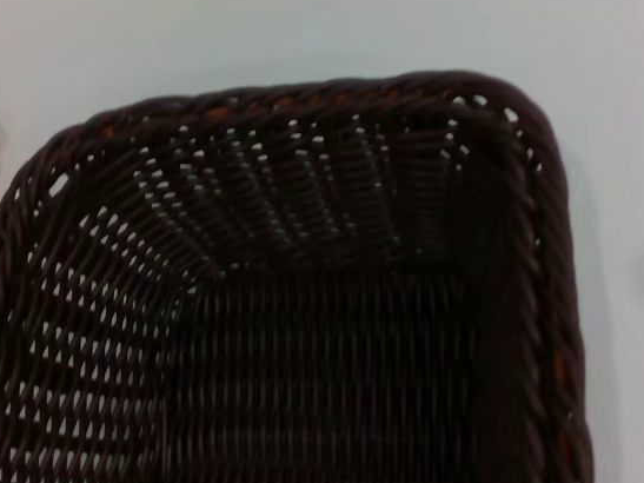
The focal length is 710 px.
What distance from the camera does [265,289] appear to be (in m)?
0.320

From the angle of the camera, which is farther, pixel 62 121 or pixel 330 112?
pixel 62 121

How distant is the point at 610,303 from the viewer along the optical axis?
27.9cm

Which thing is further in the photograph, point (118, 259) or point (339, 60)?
point (339, 60)

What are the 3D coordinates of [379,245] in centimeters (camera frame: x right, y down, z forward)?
(2.4, 0.2, 29.9)

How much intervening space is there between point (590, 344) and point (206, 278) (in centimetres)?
16.6

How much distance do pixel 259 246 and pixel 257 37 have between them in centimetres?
14.0

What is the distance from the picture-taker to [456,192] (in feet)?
0.833

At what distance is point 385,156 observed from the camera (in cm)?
24.9

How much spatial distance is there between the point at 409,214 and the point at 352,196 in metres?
0.024

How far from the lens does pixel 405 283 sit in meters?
0.302

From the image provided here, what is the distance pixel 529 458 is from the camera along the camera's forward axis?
17.5cm

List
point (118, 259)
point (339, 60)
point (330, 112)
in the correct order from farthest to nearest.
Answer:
1. point (339, 60)
2. point (118, 259)
3. point (330, 112)

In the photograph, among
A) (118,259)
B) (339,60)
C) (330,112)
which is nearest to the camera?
(330,112)

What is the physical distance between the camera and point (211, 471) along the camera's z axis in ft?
0.954

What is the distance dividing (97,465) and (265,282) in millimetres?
103

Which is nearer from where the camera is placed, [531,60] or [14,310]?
[14,310]

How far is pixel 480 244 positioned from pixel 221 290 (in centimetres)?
12.2

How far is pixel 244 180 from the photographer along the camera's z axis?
272 millimetres

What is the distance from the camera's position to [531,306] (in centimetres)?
19.0

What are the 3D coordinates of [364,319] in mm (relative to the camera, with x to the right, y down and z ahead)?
(18, 33, 300)

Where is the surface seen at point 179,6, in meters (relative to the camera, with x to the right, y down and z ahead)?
(-0.083, -0.137, 0.420)

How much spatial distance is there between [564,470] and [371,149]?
0.402 ft
